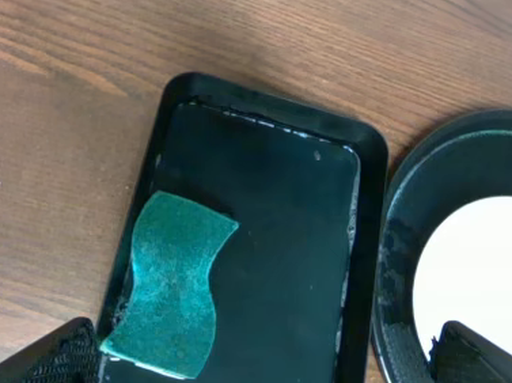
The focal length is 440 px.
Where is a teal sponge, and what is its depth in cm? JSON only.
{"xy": [170, 284], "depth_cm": 30.2}
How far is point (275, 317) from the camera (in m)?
0.340
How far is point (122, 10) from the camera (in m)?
0.378
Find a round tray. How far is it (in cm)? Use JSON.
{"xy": [427, 201], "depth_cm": 40.2}
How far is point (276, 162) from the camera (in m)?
0.373
